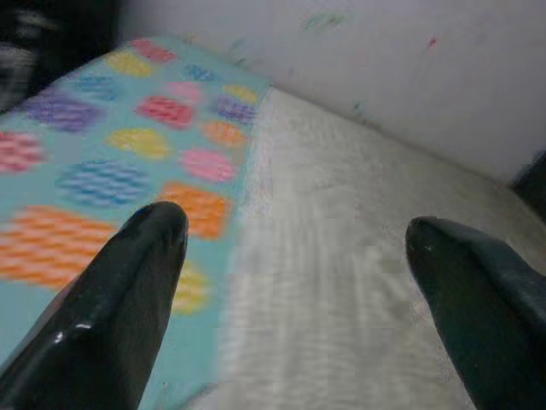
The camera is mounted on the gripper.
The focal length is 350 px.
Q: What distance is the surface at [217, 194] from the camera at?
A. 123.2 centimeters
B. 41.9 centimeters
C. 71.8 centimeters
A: C
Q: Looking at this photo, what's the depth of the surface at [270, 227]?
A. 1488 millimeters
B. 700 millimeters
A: B
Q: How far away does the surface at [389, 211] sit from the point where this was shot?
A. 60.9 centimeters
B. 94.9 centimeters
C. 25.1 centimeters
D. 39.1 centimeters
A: B
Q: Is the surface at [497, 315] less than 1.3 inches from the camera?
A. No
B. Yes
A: A
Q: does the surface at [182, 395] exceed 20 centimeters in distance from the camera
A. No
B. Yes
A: B
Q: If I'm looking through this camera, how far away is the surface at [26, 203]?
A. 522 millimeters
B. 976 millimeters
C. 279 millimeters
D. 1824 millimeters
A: A
